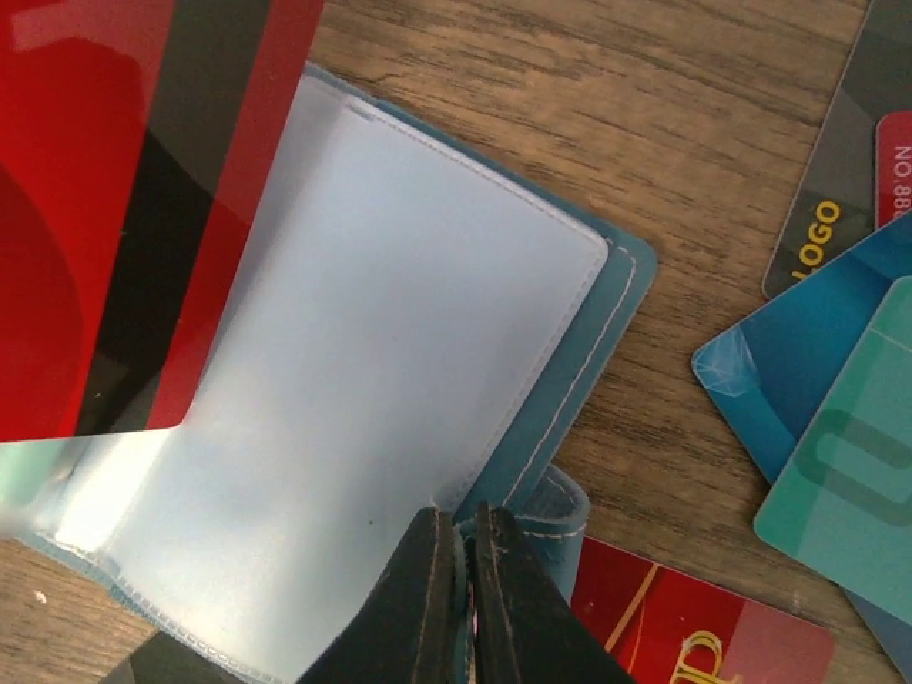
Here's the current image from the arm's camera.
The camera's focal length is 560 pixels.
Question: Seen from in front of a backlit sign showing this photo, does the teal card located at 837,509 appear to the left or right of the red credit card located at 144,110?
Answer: Right.

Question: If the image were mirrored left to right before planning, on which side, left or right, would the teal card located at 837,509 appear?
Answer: Left.

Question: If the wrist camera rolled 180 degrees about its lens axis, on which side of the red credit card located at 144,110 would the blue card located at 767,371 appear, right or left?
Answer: Left.

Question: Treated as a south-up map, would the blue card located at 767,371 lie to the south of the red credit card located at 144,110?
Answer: No.

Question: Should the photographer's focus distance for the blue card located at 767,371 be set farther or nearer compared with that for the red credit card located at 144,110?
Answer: Farther.

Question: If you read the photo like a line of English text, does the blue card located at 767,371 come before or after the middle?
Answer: After.

